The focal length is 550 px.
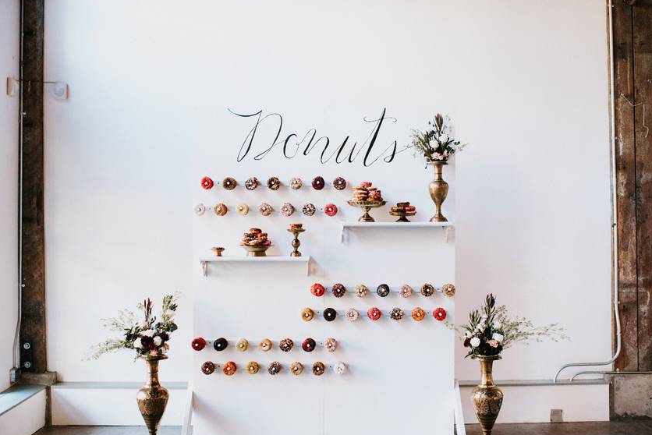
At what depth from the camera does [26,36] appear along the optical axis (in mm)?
4385

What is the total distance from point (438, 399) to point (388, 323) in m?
0.61

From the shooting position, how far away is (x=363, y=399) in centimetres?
372

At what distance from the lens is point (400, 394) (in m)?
3.72

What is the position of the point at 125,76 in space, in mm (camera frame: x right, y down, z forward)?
(-1601, -1123, 4413)

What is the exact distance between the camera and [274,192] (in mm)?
3790

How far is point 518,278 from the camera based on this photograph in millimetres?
4374

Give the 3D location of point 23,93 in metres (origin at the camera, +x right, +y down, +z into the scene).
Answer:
(-2.38, -0.97, 4.37)

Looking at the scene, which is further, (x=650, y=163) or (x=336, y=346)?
(x=650, y=163)

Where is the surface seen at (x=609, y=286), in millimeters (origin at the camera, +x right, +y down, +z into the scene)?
(2287, 557, 4388)

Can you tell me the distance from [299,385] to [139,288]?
1.56 meters

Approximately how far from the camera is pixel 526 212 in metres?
4.39

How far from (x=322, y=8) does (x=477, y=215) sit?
2071mm

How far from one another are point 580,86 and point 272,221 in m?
2.74

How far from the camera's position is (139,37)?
442cm

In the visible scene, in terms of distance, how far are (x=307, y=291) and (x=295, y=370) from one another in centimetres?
53

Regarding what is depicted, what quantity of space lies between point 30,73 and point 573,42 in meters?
4.35

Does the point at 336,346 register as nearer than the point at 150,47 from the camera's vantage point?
Yes

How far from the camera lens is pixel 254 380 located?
3.72 m

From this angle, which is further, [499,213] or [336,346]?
[499,213]

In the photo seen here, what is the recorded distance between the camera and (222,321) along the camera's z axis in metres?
3.73
